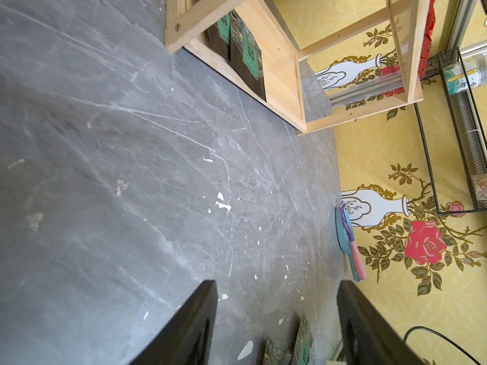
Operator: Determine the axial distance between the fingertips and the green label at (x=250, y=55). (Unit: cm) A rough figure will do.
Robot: 25
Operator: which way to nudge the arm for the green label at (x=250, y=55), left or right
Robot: left
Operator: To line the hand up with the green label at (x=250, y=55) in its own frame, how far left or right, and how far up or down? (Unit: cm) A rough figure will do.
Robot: left 3, up 10
